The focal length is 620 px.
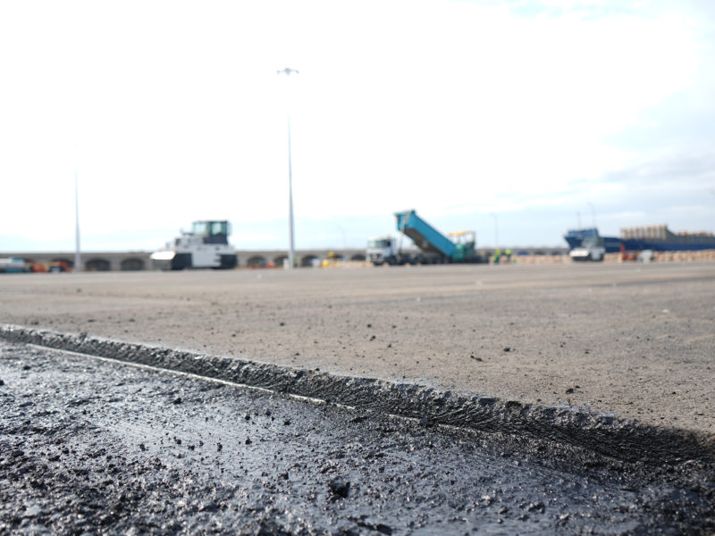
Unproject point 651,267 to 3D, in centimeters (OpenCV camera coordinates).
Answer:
(1435, -2, 3027)

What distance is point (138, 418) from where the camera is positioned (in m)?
3.38

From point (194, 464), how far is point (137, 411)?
1.07 metres

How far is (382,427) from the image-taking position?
3.19 metres

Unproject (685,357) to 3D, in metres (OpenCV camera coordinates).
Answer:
(2.44, 0.67, 4.59)

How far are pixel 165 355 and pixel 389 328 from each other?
102 inches

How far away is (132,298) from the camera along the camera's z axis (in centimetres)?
1227

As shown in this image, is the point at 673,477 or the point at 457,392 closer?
the point at 673,477

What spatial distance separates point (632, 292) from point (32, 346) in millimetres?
10481

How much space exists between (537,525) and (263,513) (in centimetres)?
93

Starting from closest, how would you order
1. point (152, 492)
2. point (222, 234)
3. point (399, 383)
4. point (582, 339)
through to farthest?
point (152, 492) < point (399, 383) < point (582, 339) < point (222, 234)

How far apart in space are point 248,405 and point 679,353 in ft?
11.0

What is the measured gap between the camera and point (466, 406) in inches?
130

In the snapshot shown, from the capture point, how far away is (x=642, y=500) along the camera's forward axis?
224 cm

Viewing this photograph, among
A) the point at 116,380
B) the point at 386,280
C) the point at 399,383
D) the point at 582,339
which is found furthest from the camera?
the point at 386,280

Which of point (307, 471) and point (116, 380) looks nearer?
point (307, 471)

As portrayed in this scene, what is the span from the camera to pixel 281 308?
32.1 feet

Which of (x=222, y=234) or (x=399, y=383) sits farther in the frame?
(x=222, y=234)

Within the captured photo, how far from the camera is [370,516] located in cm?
213

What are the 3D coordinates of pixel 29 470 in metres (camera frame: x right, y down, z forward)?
(-1.36, 0.84, 2.55)

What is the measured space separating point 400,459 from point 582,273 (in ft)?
71.3

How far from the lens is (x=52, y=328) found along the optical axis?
7.11m

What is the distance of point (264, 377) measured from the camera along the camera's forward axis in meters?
4.30
